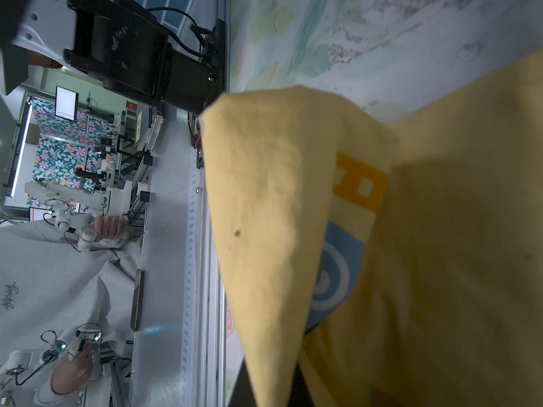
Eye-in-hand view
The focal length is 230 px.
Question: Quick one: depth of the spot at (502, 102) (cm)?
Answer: Close to 8.9 centimetres.

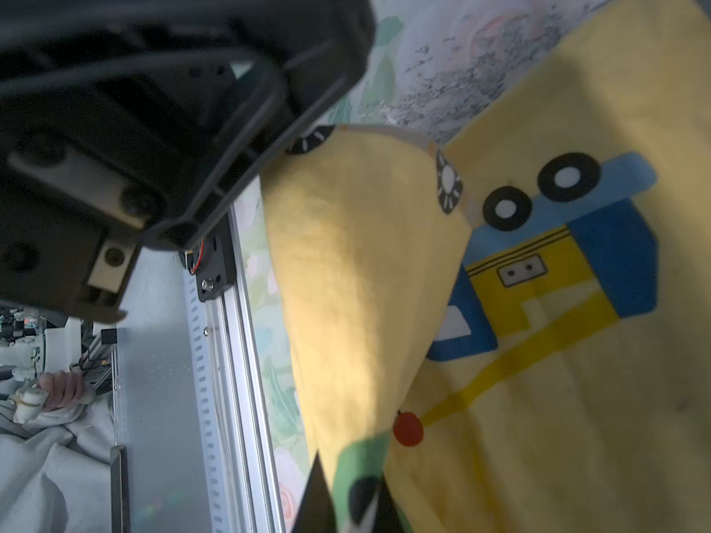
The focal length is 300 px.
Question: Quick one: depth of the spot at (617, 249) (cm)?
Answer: Close to 11.8 centimetres.

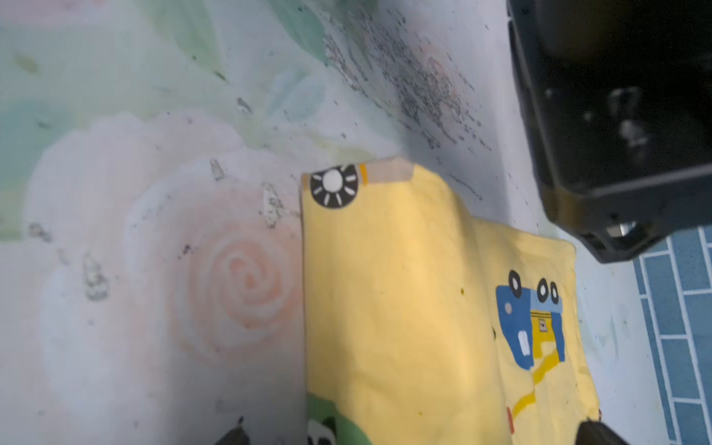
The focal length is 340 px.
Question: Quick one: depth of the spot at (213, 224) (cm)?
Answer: Close to 12.3 centimetres.

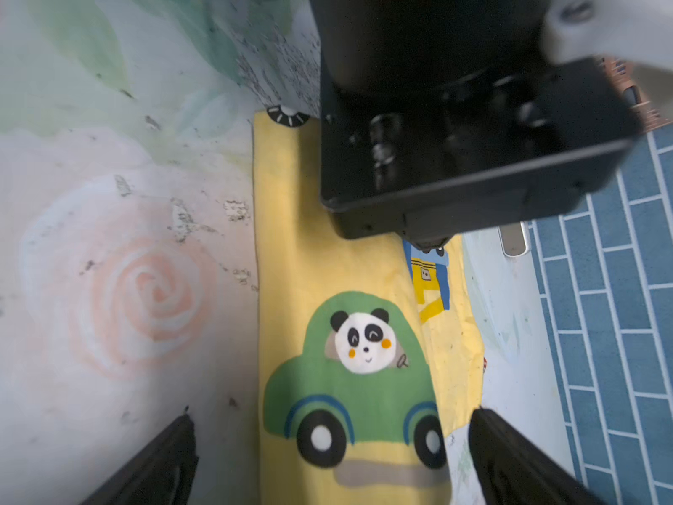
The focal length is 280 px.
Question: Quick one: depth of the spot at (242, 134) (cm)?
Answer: Close to 13.8 centimetres.

